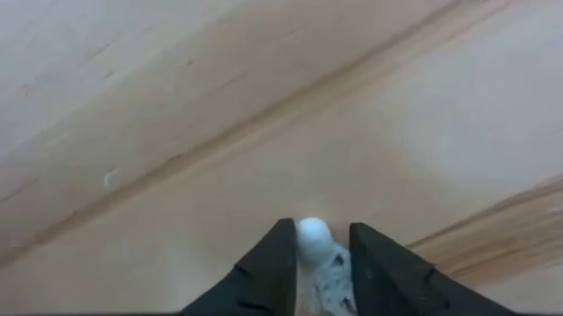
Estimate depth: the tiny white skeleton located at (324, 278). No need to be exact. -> Judging by eye, the tiny white skeleton located at (324, 278) is 11 cm from the camera.
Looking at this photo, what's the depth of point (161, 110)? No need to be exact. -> From the lens, point (161, 110) is about 12 cm away.
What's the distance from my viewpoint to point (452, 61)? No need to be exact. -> The scene depth at point (452, 61) is 10 cm.
